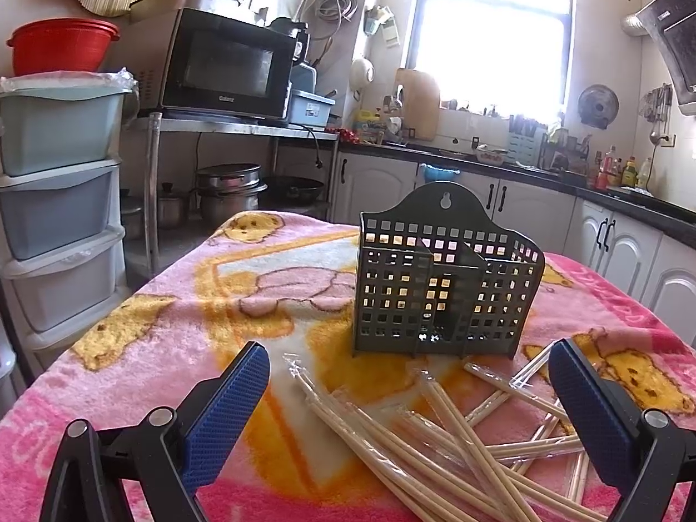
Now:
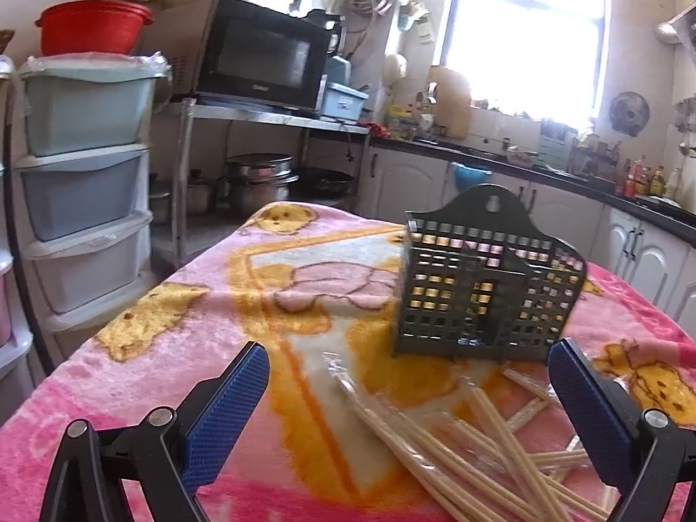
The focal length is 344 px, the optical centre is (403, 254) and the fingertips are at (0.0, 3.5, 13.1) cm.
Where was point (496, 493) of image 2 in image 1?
[455, 486]
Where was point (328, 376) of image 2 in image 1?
[289, 376]
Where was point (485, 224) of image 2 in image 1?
[440, 221]
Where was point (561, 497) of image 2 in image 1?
[522, 488]
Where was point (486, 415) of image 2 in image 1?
[444, 409]
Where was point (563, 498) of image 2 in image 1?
[525, 490]
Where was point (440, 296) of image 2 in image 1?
[396, 294]
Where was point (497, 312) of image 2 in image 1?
[456, 307]
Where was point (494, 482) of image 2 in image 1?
[453, 475]
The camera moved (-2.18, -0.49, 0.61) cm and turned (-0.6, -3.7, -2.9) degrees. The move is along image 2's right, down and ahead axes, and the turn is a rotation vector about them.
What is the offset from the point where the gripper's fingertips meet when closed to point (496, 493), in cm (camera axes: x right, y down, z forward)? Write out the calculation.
In image 1: (455, 486)
Lens distortion: too large to triangulate
Estimated depth ≈ 16.8 cm
Right of the camera ≈ 5.7 cm
Down from the camera ≈ 14.7 cm
Offset = (right, down, depth) - fingertips = (5.7, 14.7, 16.8) - (0.0, 3.5, 13.1) = (5.7, 11.2, 3.7) cm
Is that point where the fingertips would close? no
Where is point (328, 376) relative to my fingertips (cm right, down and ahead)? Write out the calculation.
In image 1: (289, 376)
Lens distortion: too large to triangulate
Estimated depth ≈ 26.3 cm
Right of the camera ≈ -6.1 cm
Down from the camera ≈ 9.9 cm
Offset = (right, down, depth) - fingertips = (-6.1, 9.9, 26.3) - (0.0, 3.5, 13.1) = (-6.1, 6.4, 13.2) cm
Is that point where the fingertips would close? no
